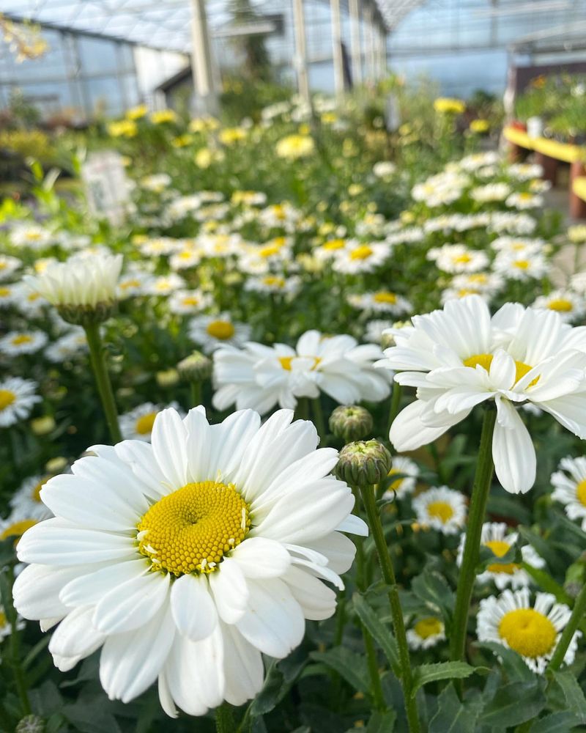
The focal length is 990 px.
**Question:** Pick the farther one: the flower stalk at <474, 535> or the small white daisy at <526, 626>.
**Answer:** the small white daisy

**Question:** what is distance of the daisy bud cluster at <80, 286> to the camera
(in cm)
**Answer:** about 39.7 centimetres

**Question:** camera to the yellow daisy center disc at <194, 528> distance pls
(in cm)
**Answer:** about 24.1 centimetres

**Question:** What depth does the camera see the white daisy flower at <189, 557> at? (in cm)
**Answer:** about 23.7 centimetres

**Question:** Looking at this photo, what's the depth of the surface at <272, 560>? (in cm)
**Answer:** about 22.2 centimetres

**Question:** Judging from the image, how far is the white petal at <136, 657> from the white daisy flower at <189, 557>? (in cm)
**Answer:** about 2.7 centimetres

